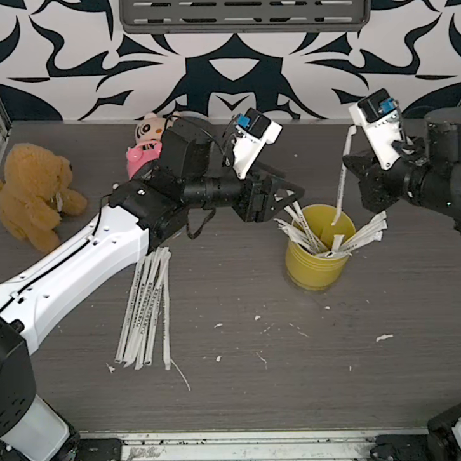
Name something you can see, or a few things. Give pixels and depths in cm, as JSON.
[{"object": "brown teddy bear", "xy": [33, 192], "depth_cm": 88.5}]
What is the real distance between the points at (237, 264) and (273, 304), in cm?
10.8
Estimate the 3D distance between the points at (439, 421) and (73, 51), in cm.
99.5
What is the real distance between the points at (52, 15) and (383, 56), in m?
0.76
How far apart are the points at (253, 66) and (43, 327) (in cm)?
83.3
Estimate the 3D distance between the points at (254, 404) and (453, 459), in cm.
30.3
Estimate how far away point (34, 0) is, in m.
1.01
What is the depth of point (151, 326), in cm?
89.7
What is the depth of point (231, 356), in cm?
87.0
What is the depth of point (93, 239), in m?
0.52
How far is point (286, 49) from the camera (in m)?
1.11
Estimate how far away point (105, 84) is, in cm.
117.7
